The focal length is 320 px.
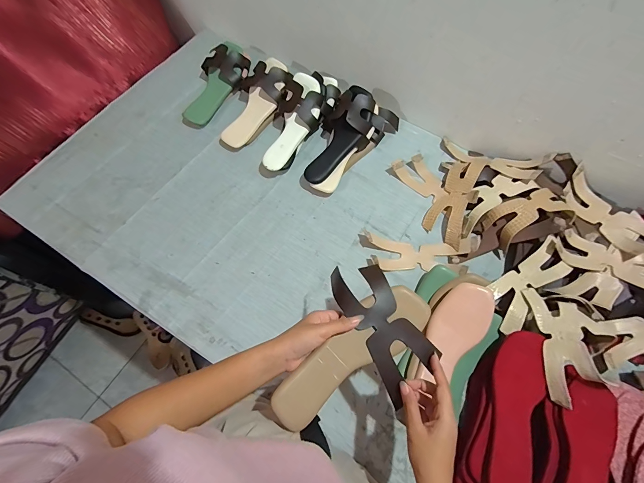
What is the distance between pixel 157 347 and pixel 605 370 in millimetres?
1363

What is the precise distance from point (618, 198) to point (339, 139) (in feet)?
1.86

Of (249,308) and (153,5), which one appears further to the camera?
(153,5)

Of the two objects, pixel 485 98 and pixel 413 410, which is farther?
pixel 485 98

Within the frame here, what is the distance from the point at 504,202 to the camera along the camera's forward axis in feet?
2.04

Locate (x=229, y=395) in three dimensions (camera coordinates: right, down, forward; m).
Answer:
(-0.107, 0.179, 0.368)

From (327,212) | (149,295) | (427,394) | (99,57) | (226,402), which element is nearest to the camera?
(226,402)

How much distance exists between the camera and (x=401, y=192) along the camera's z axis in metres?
0.70

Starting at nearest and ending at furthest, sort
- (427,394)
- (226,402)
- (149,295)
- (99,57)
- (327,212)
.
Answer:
(226,402)
(427,394)
(149,295)
(327,212)
(99,57)

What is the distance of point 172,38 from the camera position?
0.90 m

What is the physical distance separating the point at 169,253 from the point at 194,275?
0.07m

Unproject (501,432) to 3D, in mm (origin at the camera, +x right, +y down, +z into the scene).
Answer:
(250, 267, 441)

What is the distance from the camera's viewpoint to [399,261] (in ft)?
2.08

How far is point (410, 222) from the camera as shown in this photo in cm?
67.1

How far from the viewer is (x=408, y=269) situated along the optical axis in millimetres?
630

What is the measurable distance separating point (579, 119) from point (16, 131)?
114.1 centimetres

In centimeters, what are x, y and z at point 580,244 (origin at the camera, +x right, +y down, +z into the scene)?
(48.1, 0.5, 58.9)

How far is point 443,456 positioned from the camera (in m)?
0.34

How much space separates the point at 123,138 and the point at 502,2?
2.611 feet

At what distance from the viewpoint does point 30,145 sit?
0.73 metres

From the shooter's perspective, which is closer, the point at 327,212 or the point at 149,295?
the point at 149,295

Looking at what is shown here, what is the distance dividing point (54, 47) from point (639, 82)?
3.724 feet

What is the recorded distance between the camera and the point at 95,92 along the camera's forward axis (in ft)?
2.62
